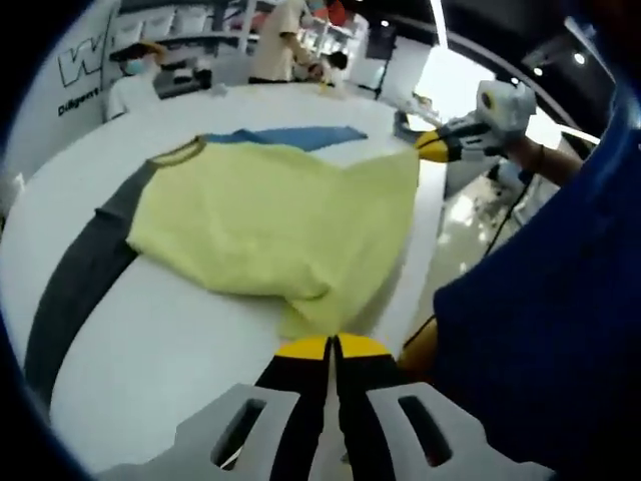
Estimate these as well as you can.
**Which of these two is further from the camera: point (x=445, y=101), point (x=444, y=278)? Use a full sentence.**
Checking point (x=445, y=101) against point (x=444, y=278), the farther from the camera turns out to be point (x=445, y=101).

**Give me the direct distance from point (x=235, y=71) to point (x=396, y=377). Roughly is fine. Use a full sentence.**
Point (x=235, y=71) and point (x=396, y=377) sit about 255 cm from each other.

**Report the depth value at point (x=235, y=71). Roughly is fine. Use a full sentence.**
The distance between the lens and point (x=235, y=71) is 157 cm.

